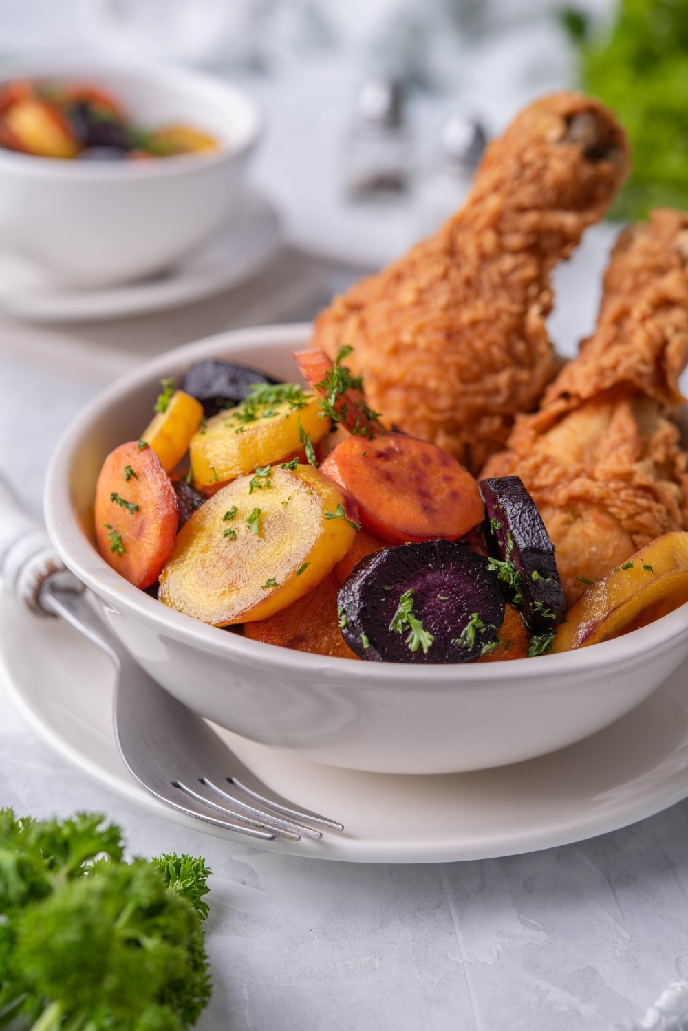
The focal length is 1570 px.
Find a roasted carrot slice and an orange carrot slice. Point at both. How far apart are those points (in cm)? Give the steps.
Roasted carrot slice: pixel (258, 546), depth ≈ 35.9 cm
Orange carrot slice: pixel (406, 486), depth ≈ 37.4 cm
Offset in the image plane ≈ 3.7 cm
Depth offset = 37.4 − 35.9 = 1.5 cm
Straight-line distance = √(offset in the image plane² + depth offset²) = √(3.7² + 1.5²) = 4.0 cm
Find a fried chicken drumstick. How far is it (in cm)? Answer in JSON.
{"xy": [483, 284], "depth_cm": 45.4}
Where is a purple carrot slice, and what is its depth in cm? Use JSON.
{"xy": [421, 604], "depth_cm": 34.8}
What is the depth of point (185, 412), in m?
0.402
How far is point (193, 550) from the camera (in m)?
0.368
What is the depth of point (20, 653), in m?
0.405
